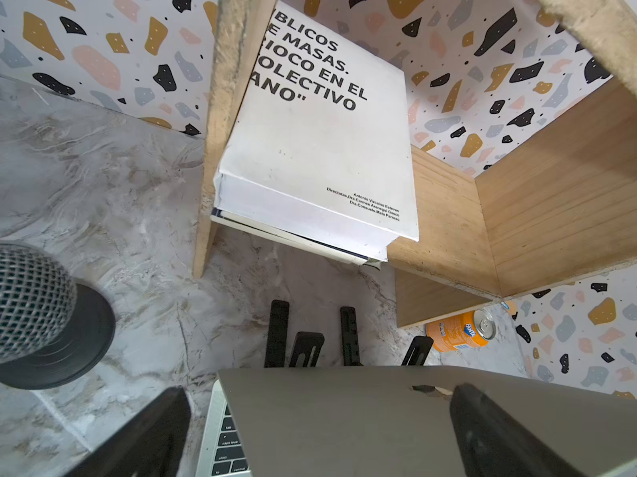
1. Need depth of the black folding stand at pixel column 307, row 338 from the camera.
26.2 centimetres
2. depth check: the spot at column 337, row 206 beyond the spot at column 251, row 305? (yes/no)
No
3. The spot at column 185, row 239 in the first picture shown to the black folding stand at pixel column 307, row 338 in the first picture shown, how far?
26.9 centimetres
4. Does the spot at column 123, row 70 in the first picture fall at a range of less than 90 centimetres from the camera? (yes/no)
Yes
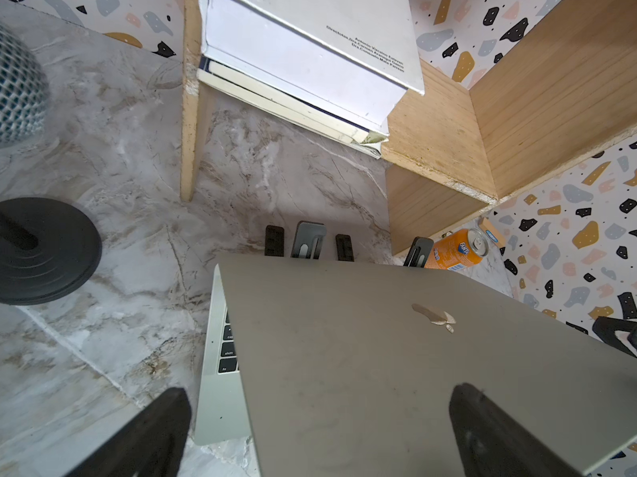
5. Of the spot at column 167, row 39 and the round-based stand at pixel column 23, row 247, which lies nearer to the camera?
The round-based stand at pixel column 23, row 247
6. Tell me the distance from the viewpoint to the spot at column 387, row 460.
9.5 centimetres
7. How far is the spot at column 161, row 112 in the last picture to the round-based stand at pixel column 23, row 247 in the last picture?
24.5 centimetres
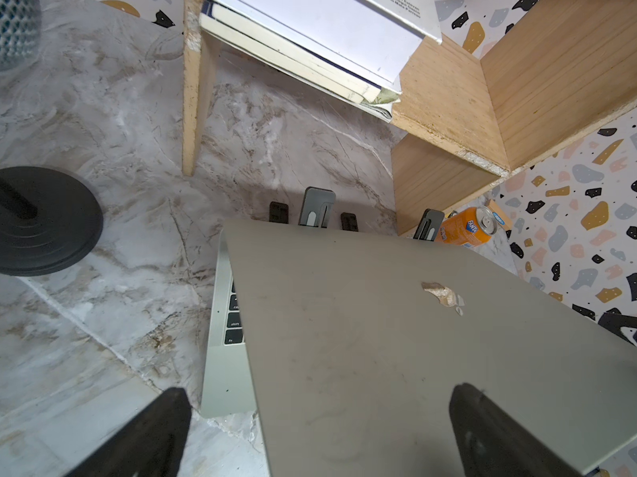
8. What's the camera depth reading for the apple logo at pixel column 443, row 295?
21.4 centimetres
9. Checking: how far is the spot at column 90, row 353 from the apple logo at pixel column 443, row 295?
34.5 centimetres
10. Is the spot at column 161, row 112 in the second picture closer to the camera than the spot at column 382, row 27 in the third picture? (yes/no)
No
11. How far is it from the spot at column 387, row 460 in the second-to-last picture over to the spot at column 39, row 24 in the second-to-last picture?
62.4 centimetres
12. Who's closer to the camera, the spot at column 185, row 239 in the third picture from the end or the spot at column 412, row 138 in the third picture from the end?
The spot at column 185, row 239 in the third picture from the end
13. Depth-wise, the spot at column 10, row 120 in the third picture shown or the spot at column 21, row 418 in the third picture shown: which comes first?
The spot at column 21, row 418 in the third picture shown
